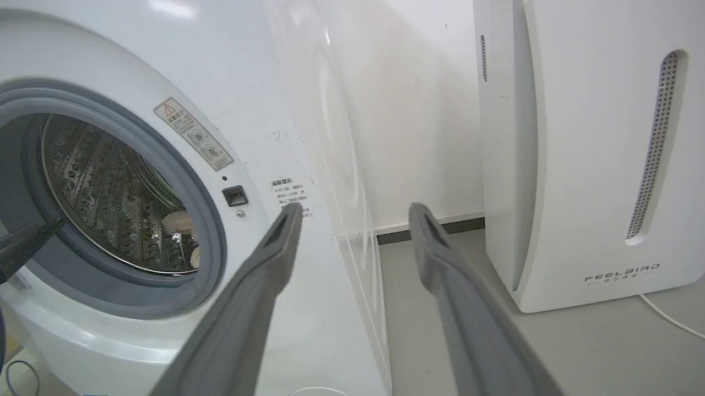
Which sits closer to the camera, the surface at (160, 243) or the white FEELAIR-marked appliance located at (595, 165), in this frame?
The white FEELAIR-marked appliance located at (595, 165).
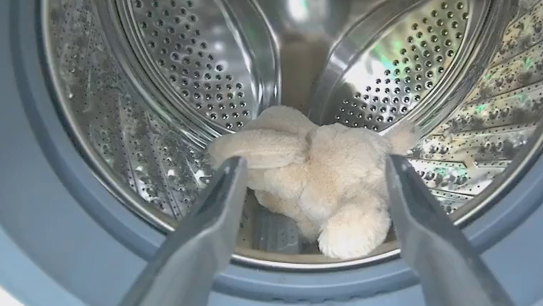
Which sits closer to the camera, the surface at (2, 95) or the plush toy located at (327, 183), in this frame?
The surface at (2, 95).
